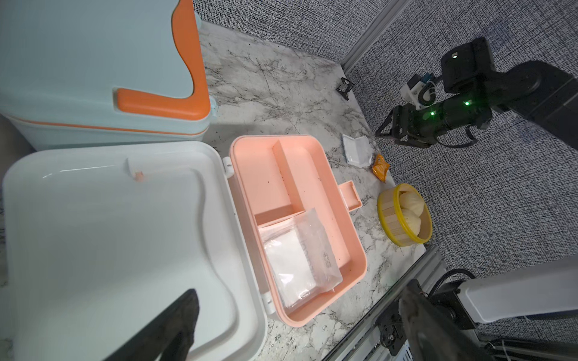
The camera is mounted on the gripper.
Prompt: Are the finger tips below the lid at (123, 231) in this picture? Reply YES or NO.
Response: YES

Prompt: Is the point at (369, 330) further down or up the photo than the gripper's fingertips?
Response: Down

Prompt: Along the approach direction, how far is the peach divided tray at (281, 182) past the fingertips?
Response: Approximately 19.3 centimetres

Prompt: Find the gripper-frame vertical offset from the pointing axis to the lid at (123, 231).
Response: Down by 2.8 centimetres

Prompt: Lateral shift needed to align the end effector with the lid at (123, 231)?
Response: Left by 15.2 centimetres

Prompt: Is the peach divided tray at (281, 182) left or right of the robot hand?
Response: Left

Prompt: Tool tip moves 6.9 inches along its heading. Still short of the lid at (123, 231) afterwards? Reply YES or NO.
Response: NO

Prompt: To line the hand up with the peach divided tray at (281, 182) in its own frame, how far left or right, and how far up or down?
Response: Left by 1.8 centimetres / down by 3.9 centimetres

